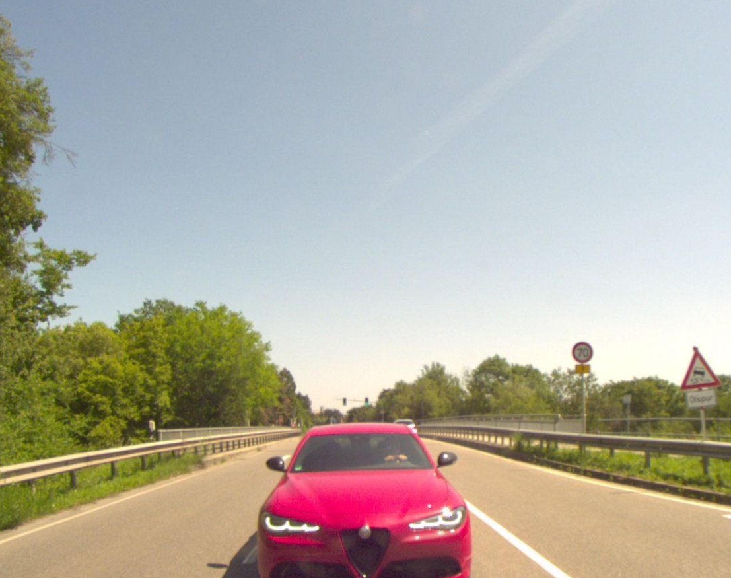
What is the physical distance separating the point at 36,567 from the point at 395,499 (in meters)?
4.65

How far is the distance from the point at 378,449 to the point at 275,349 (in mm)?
69133

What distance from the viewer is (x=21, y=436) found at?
47.0 feet

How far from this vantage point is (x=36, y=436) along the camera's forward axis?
14468mm

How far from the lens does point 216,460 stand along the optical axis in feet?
67.4

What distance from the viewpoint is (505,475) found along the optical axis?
49.7 ft

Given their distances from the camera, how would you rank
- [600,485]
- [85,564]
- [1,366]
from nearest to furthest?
1. [85,564]
2. [600,485]
3. [1,366]

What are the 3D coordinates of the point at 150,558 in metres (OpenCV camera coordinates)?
(-2.64, 3.25, 6.80)

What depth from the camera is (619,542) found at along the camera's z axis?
6.93 m

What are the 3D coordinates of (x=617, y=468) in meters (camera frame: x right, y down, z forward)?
(5.67, 4.01, 13.04)

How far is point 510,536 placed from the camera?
7469 millimetres

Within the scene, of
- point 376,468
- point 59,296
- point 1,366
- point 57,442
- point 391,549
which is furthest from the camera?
point 59,296

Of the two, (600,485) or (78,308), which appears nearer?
(600,485)

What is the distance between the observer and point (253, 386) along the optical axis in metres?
64.5

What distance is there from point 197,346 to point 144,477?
46.7 m

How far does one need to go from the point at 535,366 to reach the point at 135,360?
44.4 metres

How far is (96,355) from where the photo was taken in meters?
55.4

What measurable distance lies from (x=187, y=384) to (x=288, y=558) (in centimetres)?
6738

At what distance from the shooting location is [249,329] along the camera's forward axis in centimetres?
6409

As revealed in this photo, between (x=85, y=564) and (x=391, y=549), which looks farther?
(x=85, y=564)

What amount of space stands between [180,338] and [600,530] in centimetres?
5633

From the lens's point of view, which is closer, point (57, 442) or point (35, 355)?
point (57, 442)

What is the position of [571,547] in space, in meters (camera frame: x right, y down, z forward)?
(2.48, 3.07, 6.76)
